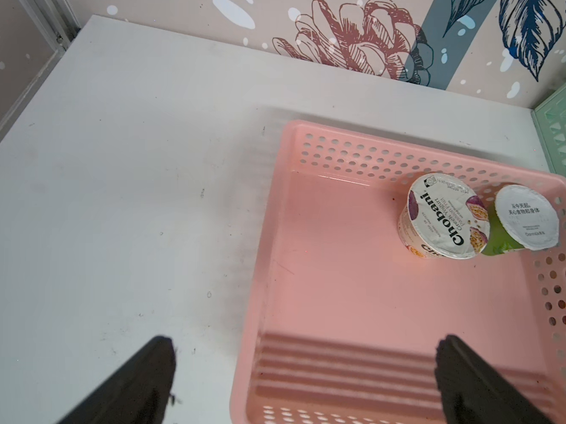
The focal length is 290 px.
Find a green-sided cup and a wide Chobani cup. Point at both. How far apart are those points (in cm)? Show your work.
Green-sided cup: pixel (527, 218), depth ≈ 31.2 cm
Wide Chobani cup: pixel (446, 223), depth ≈ 30.9 cm
Offset in the image plane ≈ 9.0 cm
Depth offset = 31.2 − 30.9 = 0.3 cm
Straight-line distance = √(offset in the image plane² + depth offset²) = √(9.0² + 0.3²) = 9.0 cm
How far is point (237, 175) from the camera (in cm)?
36.2
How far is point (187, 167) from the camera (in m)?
0.357
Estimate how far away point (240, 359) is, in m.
0.203
